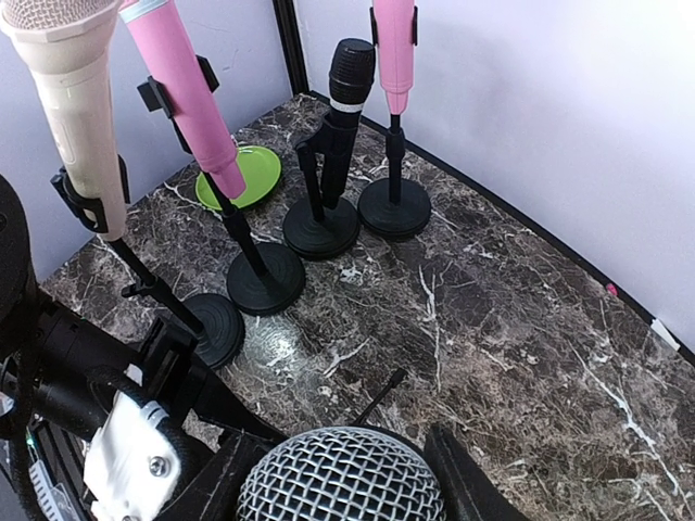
Horizontally, the gripper falls on this side of the black shock-mount stand at 266,276 in the photo: right
With the camera unmoved, the horizontal direction the microphone at 61,38 must move in to be centred is right.
Pushing the black shock-mount stand at 266,276 to the microphone at 61,38 moves it, in depth from the camera, closer
